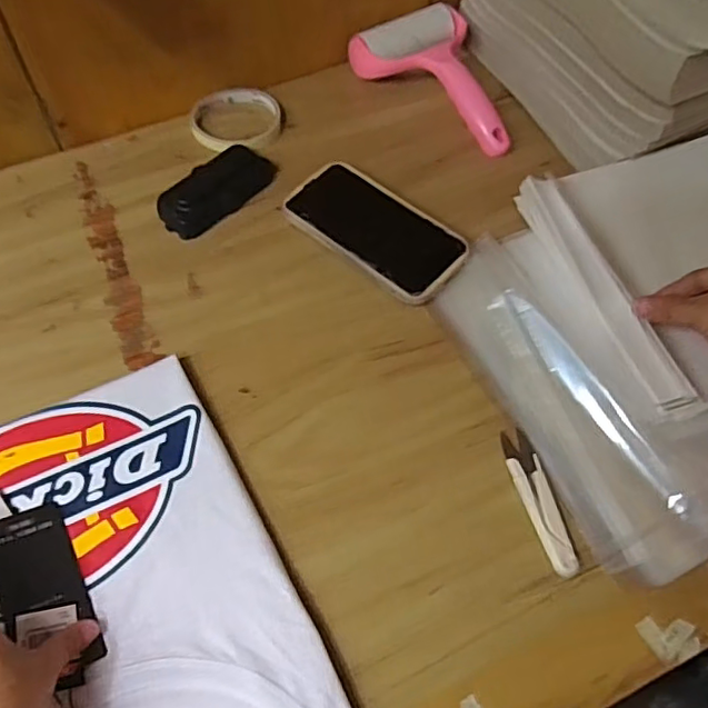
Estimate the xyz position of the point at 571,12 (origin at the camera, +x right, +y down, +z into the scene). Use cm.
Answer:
(18.9, -29.7, 57.7)

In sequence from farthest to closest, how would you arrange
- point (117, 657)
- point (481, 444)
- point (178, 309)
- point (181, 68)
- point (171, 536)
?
point (181, 68) → point (178, 309) → point (481, 444) → point (171, 536) → point (117, 657)

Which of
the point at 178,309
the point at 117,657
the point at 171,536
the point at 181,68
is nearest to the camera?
the point at 117,657

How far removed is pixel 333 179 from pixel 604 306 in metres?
0.26

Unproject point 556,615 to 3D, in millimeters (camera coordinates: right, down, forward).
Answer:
(128, 166, 412)

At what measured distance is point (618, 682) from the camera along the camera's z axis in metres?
0.39

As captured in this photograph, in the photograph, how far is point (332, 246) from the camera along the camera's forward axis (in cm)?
55.0

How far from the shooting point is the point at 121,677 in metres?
0.37

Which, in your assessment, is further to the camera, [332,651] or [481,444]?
[481,444]

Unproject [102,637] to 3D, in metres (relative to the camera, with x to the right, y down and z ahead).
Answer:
(-0.156, 0.176, 0.386)

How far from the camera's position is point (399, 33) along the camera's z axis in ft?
2.22

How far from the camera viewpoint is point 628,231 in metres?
0.55

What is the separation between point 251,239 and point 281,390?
14.8 cm

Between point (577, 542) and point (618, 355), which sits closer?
point (577, 542)

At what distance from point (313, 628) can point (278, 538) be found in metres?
0.06

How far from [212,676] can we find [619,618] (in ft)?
0.84

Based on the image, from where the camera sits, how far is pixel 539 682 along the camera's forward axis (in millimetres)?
392

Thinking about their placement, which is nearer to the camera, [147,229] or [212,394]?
[212,394]

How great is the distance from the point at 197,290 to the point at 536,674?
1.227 feet

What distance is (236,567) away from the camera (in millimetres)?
405

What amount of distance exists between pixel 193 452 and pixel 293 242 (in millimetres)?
207

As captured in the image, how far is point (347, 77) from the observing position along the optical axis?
0.67 meters

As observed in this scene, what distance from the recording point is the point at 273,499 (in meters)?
0.44
